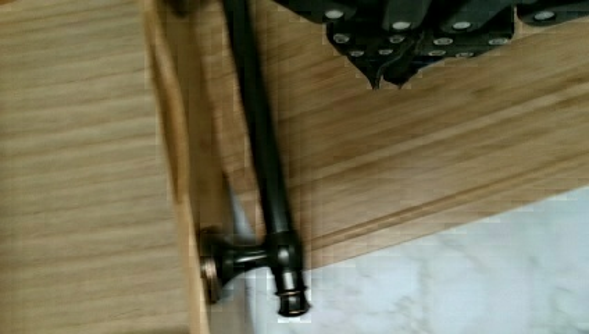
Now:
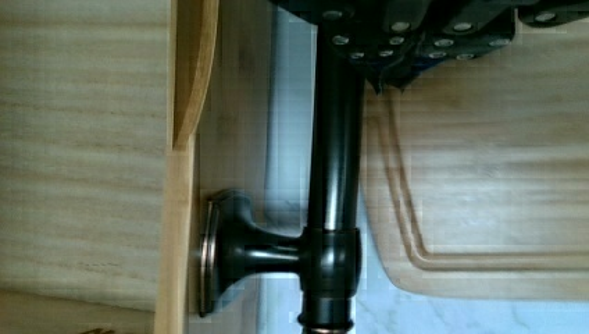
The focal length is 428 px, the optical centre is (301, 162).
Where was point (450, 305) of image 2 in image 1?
[318, 276]
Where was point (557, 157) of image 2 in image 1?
[351, 167]
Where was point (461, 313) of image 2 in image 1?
[326, 279]
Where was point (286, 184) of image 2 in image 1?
hidden
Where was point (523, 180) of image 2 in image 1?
[336, 185]
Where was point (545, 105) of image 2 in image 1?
[337, 138]
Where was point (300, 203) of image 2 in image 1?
hidden
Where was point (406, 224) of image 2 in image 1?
hidden
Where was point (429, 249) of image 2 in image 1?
hidden
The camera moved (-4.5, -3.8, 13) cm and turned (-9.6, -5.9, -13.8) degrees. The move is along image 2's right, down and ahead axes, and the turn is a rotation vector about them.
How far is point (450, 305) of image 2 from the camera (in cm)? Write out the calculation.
In image 1: (318, 276)
Lens distortion: small
Corrected for the turn = (318, 276) rotated by (9.6, 5.9, 13.8) degrees = (342, 209)
Disparity in x = 342 - 450 = -108 px
Pixels from centre = 342 - 301 = 41 px
Depth = (focal length * move right - pixels from centre * move ahead) / disparity = (428 * (-4.5) - 41 * 13) / (-108) = (-1926 - 533) / (-108) = -2459 / (-108) = 22.8 cm
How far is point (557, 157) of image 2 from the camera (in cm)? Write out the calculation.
In image 1: (351, 167)
Lens distortion: small
Corrected for the turn = (351, 167) rotated by (9.6, 5.9, 13.8) degrees = (403, 112)
Disparity in x = 403 - 557 = -154 px
Pixels from centre = 403 - 301 = 102 px
Depth = (focal length * move right - pixels from centre * move ahead) / disparity = (428 * (-4.5) - 102 * 13) / (-154) = (-1926 - 1326) / (-154) = -3252 / (-154) = 21.1 cm
